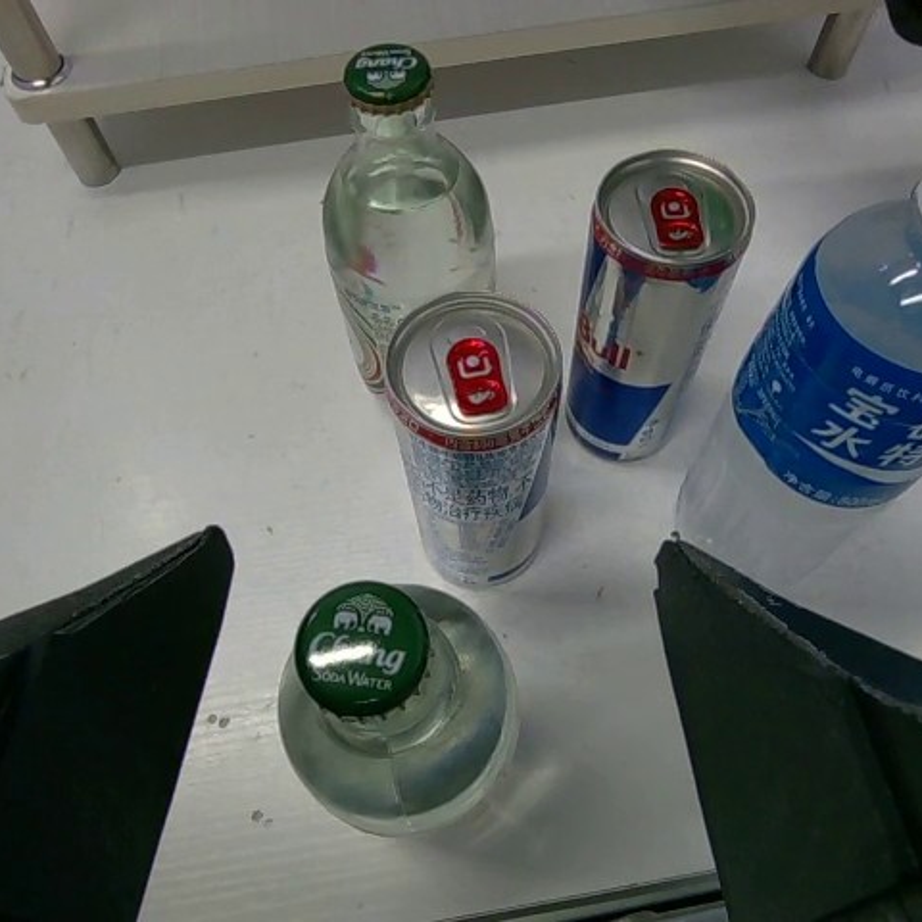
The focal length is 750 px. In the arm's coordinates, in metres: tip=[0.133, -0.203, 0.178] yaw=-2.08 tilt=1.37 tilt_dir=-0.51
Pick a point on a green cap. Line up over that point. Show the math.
Green cap: at (363, 638)
Where the gripper would land: (444, 619)
Error right in the picture ≈ -0.014 m
Error up in the picture ≈ -0.016 m
Picture right, in the arm's axes = (cos(yaw), sin(yaw)) = (cos(-2.08), sin(-2.08)) = (-0.487, -0.873)
Picture up, in the arm's axes = (-sin(yaw), cos(yaw)) = (0.873, -0.487)
Move = error right * picture right + error up * picture up = -0.014 * (-0.487, -0.873) + (-0.016) * (0.873, -0.487) = (-0.007, 0.020) m
New position = tip + move = (0.133, -0.203) + (-0.007, 0.020) = (0.126, -0.183) m
Distance to move = sqrt((-0.007)^2 + 0.020^2) = 0.021 m
Lined up before moving (within 0.02 m)? 0.021 >= 0.02, so no
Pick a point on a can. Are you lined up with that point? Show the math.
Can: at (671, 212)
Where the gripper would land: (444, 619)
Error right in the picture ≈ 0.071 m
Error up in the picture ≈ 0.134 m
Picture right, in the arm's axes = (cos(yaw), sin(yaw)) = (cos(-2.08), sin(-2.08)) = (-0.487, -0.873)
Picture up, in the arm's axes = (-sin(yaw), cos(yaw)) = (0.873, -0.487)
Move = error right * picture right + error up * picture up = 0.071 * (-0.487, -0.873) + 0.134 * (0.873, -0.487) = (0.082, -0.127) m
New position = tip + move = (0.133, -0.203) + (0.082, -0.127) = (0.215, -0.330) m
Distance to move = sqrt(0.082^2 + (-0.127)^2) = 0.151 m
Lined up (within 0.02 m)? 0.151 >= 0.02, so no
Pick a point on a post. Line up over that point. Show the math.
Post: at (35, 62)
Where the gripper would land: (444, 619)
Error right in the picture ≈ -0.218 m
Error up in the picture ≈ 0.303 m
Picture right, in the arm's axes = (cos(yaw), sin(yaw)) = (cos(-2.08), sin(-2.08)) = (-0.487, -0.873)
Picture up, in the arm's axes = (-sin(yaw), cos(yaw)) = (0.873, -0.487)
Move = error right * picture right + error up * picture up = -0.218 * (-0.487, -0.873) + 0.303 * (0.873, -0.487) = (0.371, 0.043) m
New position = tip + move = (0.133, -0.203) + (0.371, 0.043) = (0.504, -0.160) m
Distance to move = sqrt(0.371^2 + 0.043^2) = 0.373 m
Lined up before moving (within 0.02 m)? 0.373 >= 0.02, so no
